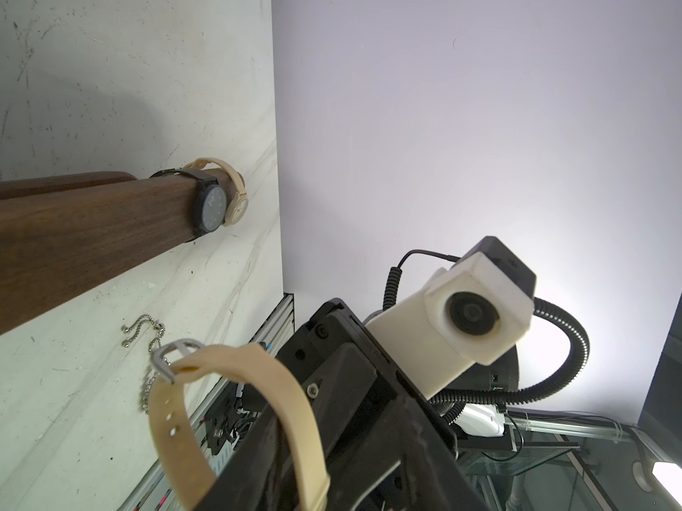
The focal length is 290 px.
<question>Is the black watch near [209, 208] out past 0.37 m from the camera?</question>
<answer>Nope</answer>
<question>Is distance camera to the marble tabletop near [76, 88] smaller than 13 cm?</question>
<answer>Nope</answer>
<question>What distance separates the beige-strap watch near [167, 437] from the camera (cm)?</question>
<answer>10.3</answer>
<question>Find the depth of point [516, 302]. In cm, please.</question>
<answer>11.0</answer>
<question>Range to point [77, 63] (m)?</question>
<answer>0.223</answer>
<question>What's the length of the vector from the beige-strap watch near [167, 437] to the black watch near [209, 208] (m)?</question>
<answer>0.182</answer>
